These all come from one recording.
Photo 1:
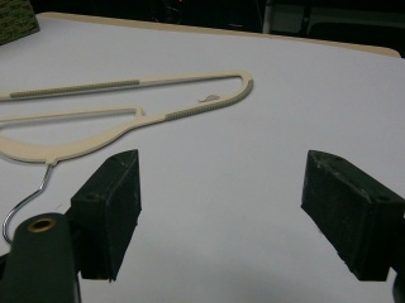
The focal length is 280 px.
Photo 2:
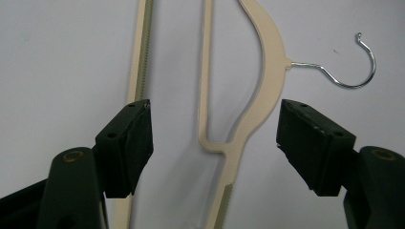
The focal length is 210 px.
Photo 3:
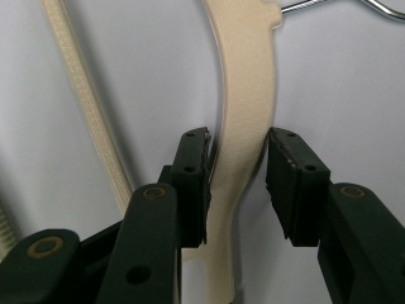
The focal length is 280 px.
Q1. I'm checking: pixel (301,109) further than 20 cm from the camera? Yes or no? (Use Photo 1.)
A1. yes

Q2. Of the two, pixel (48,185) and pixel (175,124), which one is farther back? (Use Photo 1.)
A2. pixel (175,124)

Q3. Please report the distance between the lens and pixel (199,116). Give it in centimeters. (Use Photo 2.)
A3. 17.0

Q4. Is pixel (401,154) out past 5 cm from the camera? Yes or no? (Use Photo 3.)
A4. yes

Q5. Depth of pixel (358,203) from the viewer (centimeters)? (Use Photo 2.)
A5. 6.3

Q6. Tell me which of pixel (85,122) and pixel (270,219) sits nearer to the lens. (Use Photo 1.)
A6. pixel (270,219)

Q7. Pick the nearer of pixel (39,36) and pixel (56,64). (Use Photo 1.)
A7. pixel (56,64)

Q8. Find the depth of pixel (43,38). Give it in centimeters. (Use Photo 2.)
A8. 17.5

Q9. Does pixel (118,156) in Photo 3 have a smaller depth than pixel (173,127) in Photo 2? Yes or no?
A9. yes

